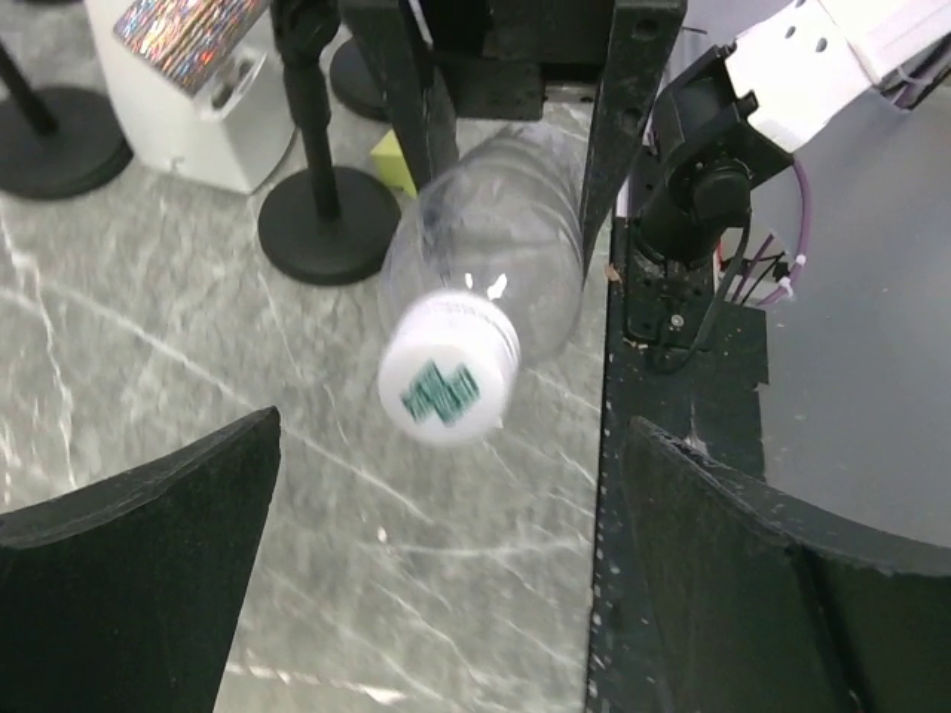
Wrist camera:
**Is the width of the white cap located at 450,357 small enough for fingers that open to 0.69 inches? (yes/no)**
No

**Which 3D move takes the white cap located at 450,357 to the bottle located at 483,268, stated as camera left/right, up/down and forward/back distances? Report lengths in inches.**
Right 0.3 inches / up 0.9 inches / forward 1.0 inches

